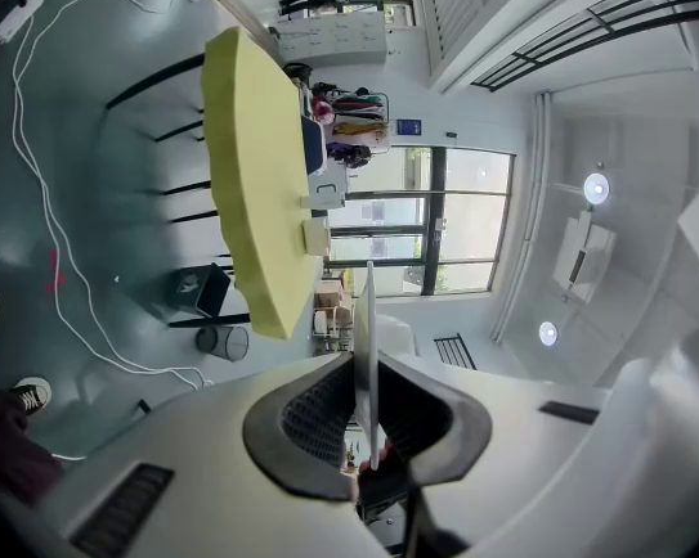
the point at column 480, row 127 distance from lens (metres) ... 2.6
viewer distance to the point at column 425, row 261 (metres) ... 4.4
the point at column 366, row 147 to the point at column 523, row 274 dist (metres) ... 4.4
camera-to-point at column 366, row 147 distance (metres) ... 2.7
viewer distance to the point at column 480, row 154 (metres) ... 3.1
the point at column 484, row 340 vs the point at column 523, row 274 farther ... point at column 484, row 340
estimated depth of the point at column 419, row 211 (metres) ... 3.8
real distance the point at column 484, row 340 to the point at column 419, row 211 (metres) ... 4.1
